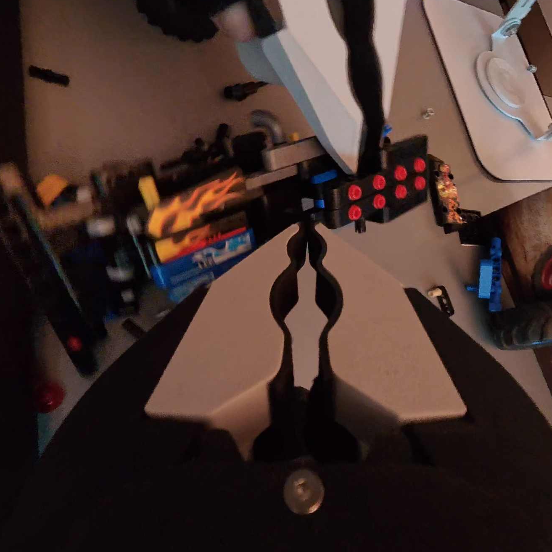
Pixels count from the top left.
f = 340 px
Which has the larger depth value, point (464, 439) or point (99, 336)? Point (99, 336).
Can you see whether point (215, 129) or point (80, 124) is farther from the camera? Point (215, 129).
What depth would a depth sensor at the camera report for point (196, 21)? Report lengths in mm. 201 mm.
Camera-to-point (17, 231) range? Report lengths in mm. 128 mm.
